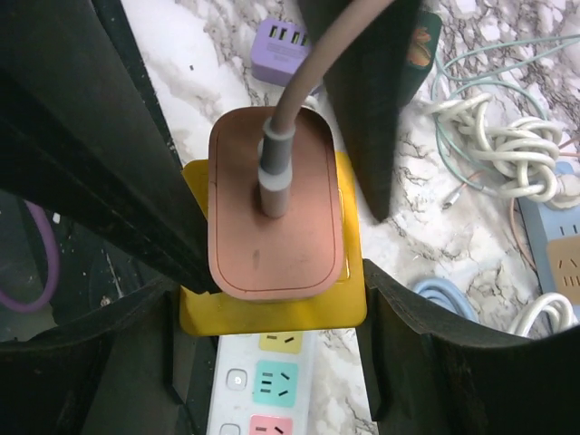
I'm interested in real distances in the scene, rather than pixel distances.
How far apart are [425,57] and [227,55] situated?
0.662 ft

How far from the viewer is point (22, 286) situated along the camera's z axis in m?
0.320

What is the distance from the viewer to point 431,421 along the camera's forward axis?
2.72 inches

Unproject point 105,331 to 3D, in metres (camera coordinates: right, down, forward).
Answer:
(-0.040, 0.024, 0.075)

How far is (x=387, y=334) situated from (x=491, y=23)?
16.92 inches

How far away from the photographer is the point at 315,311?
10.5cm

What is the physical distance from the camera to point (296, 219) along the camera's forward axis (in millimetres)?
72

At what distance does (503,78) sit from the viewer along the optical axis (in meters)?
0.375

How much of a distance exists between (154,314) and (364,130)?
70 mm

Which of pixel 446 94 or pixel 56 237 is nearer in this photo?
pixel 56 237

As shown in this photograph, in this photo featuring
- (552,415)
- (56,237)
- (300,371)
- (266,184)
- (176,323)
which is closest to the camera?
(552,415)

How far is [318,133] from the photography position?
77 millimetres

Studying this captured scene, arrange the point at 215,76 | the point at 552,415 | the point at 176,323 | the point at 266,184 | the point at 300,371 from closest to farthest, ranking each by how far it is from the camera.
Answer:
the point at 552,415 → the point at 266,184 → the point at 176,323 → the point at 300,371 → the point at 215,76

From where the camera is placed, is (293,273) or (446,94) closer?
(293,273)

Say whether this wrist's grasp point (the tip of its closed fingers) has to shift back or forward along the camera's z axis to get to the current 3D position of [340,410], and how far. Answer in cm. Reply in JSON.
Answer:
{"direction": "forward", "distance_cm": 16.3}

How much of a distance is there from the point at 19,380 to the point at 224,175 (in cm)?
4.7

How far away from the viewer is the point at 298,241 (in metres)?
0.071

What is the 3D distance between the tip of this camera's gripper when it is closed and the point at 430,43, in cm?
23.1

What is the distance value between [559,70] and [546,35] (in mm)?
42

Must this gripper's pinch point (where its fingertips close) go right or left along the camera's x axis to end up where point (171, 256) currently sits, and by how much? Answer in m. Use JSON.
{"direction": "left", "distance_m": 0.018}

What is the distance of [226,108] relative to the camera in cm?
35.8

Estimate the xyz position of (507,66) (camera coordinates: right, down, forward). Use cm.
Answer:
(23.1, -16.4, 37.7)

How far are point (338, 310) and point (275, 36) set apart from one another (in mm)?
311

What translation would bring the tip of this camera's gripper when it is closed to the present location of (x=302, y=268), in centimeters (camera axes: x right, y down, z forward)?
(0.8, -1.0, -8.0)

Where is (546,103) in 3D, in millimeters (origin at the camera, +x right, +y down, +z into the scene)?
(269, -122, 371)

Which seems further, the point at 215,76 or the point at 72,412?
the point at 215,76

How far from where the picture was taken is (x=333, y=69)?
0.070m
